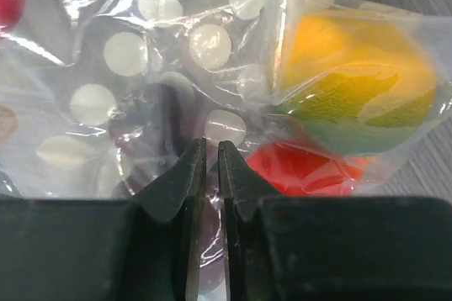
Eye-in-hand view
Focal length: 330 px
Operator: In this gripper-camera shot, is the yellow fruit at (358, 78) positioned more than 4 cm from the fingertips, measured point to point?
Robot: yep
Operator: Which way, up or down in the image, would the yellow fruit at (358, 78) have to slide to end up at the red fruit at (300, 172)?
Robot: down
Operator: Image-frame direction for moving the red fruit at (300, 172) into line with the gripper: left or right?
Robot: left
